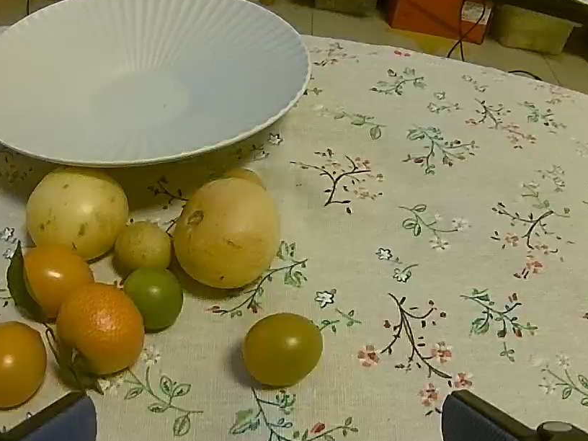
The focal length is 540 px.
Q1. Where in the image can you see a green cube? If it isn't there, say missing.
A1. missing

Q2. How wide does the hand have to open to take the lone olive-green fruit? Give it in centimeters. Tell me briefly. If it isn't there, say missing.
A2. Around 3 centimeters across.

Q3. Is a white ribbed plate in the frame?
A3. yes

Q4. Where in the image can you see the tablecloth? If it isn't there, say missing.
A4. (526, 252)

